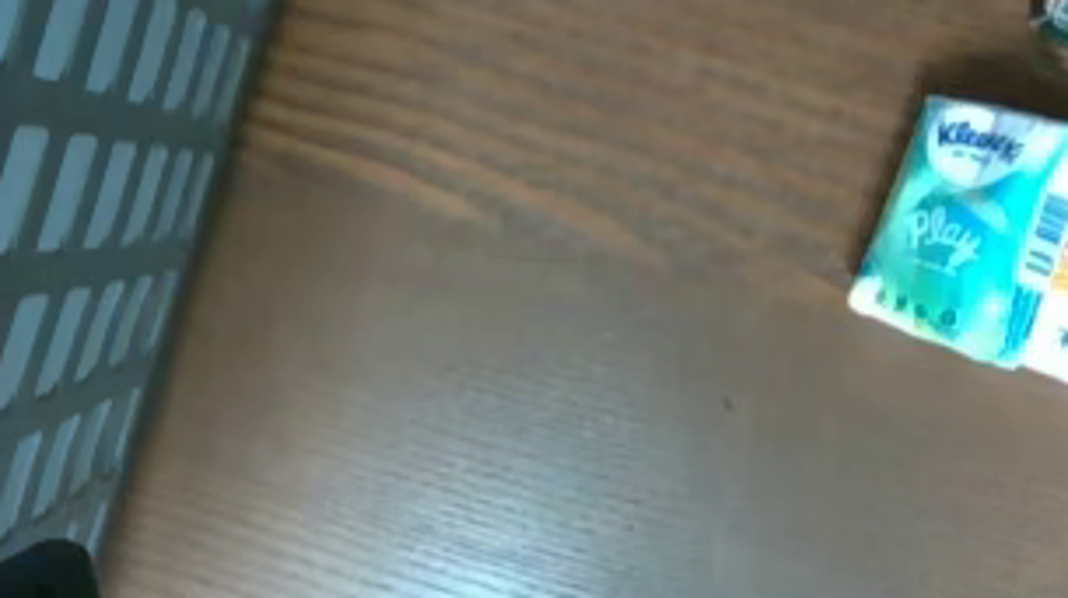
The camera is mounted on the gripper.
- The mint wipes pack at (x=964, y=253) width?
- About 5.3 centimetres.
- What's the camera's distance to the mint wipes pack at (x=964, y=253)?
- About 34.0 centimetres.
